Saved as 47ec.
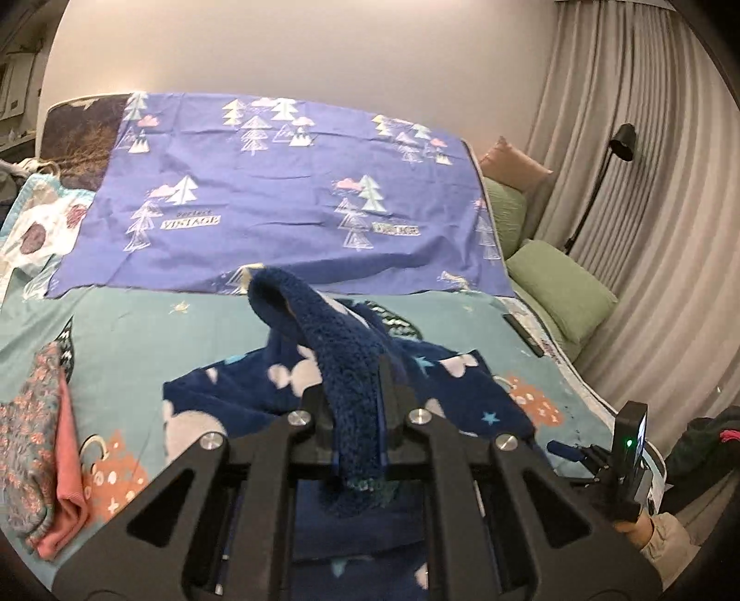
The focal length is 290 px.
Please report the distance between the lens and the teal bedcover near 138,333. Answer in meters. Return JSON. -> {"answer_m": 0.324}
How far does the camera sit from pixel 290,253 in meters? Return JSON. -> {"answer_m": 0.642}
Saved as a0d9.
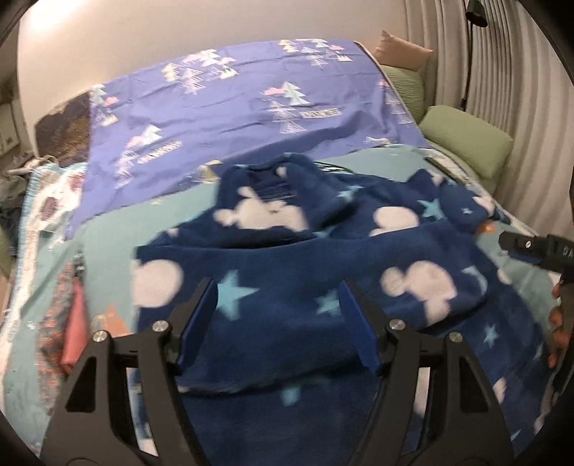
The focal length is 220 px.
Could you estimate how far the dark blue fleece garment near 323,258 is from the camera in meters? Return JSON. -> {"answer_m": 0.205}
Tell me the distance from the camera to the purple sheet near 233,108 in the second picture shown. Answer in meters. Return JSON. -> {"answer_m": 0.696}
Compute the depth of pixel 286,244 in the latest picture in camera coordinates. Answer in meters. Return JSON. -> {"answer_m": 0.232}
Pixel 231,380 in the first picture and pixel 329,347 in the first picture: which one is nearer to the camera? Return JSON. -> {"answer": "pixel 329,347 in the first picture"}
